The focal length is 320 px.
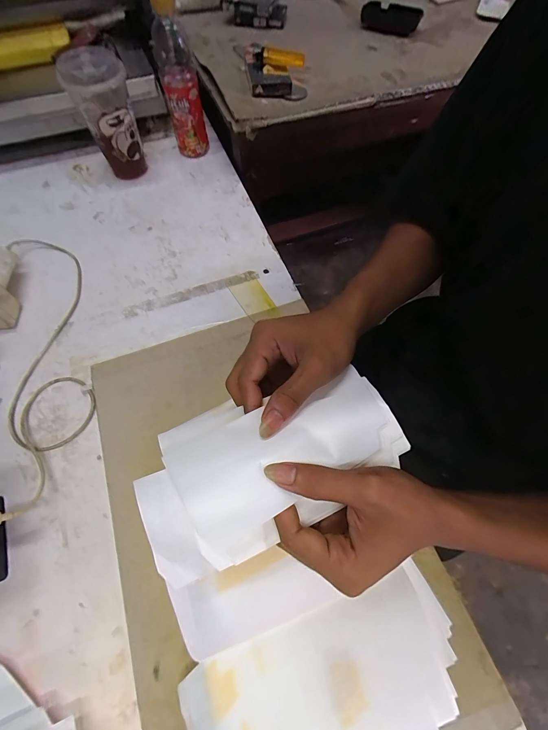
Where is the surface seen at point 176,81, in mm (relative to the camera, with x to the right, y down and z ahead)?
(-153, -444, 504)

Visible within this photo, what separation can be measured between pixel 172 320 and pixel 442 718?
463mm

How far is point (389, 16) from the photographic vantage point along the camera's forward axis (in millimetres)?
632

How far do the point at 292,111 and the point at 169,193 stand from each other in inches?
9.21

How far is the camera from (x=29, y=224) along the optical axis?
0.535m

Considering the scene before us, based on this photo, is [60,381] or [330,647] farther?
[60,381]

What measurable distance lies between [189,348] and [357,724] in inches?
14.81

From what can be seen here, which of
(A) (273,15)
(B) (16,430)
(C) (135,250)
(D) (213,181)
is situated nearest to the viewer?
(B) (16,430)

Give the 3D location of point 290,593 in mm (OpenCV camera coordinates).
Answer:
(14, 194, 272)

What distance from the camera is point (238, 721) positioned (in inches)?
9.63

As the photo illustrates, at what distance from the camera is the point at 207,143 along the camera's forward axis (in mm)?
595

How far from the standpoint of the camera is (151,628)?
0.281m

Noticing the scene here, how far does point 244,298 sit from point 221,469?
0.278m

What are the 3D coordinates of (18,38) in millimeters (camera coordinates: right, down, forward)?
(-427, -546, 537)

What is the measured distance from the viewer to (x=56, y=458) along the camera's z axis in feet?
1.142

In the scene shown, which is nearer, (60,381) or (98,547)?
(98,547)

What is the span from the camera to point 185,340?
1.340ft

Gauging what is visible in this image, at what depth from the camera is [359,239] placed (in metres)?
1.496

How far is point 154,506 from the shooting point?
0.681ft

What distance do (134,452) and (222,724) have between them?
233 millimetres

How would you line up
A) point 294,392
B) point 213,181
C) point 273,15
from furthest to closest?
1. point 273,15
2. point 213,181
3. point 294,392

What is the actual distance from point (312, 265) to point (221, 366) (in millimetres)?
1149

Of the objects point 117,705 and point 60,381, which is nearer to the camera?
point 117,705
